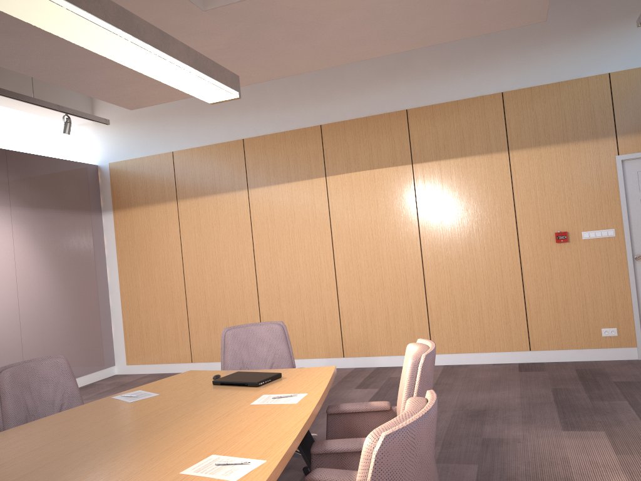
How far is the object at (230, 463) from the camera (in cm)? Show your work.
Endpoints: (214, 463), (250, 463)
Physical size ~ 12.0 cm
Size in pixels = 250 - 214 = 36 px
Focal length ~ 560 px
Distance = focal length * physical size / size in pixels = 560 * 12.0 / 36 = 186.7 cm
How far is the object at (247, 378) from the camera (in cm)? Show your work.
Endpoints: (212, 383), (281, 373)
Physical size ~ 38.8 cm
Size in pixels = sqrt((281 - 212)**2 + (383 - 373)**2) = 70 px
Distance = focal length * physical size / size in pixels = 560 * 38.8 / 70 = 310.4 cm
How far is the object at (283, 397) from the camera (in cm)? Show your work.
Endpoints: (272, 397), (297, 395)
Physical size ~ 12.3 cm
Size in pixels = sqrt((297 - 272)**2 + (397 - 395)**2) = 25 px
Distance = focal length * physical size / size in pixels = 560 * 12.3 / 25 = 275.5 cm
